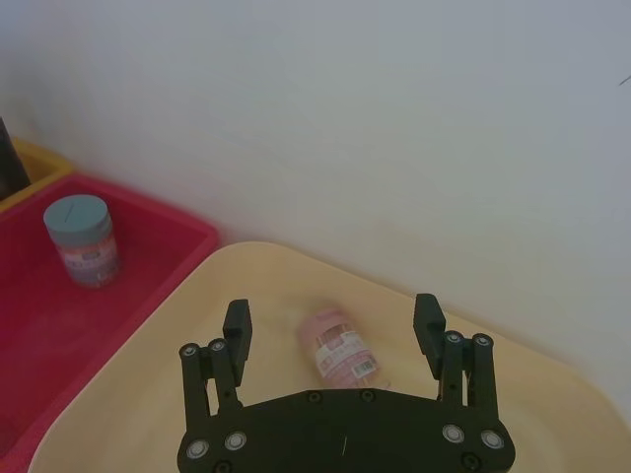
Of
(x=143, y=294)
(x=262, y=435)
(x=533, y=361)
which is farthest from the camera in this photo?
(x=143, y=294)

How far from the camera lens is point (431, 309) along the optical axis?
0.16 m

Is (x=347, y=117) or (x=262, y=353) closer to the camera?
(x=347, y=117)

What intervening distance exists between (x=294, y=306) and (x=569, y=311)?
231 mm

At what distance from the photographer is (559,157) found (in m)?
0.24

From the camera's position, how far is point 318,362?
1.100 ft

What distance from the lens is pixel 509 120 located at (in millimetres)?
235

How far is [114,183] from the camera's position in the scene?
1.342ft

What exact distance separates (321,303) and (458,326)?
0.12m

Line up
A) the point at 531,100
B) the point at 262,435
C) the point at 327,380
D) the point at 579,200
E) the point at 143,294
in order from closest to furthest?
the point at 262,435, the point at 531,100, the point at 579,200, the point at 327,380, the point at 143,294

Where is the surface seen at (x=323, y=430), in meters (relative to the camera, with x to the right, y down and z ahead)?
(0.002, 0.052, 0.104)

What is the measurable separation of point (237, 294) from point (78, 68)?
0.24 metres

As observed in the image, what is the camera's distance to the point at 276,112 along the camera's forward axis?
0.945 feet

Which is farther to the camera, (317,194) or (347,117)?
(317,194)

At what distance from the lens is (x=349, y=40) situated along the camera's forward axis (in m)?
0.24

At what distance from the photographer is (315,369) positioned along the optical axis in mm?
345

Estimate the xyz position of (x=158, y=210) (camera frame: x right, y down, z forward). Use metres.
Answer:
(-0.153, -0.025, 0.371)

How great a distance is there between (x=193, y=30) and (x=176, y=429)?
0.974ft

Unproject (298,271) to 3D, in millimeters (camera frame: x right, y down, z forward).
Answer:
(-17, 32, 349)

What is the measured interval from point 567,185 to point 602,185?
0.02 meters

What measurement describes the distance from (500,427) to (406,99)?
0.20 m

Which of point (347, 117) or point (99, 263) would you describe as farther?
point (99, 263)

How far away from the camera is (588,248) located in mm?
262
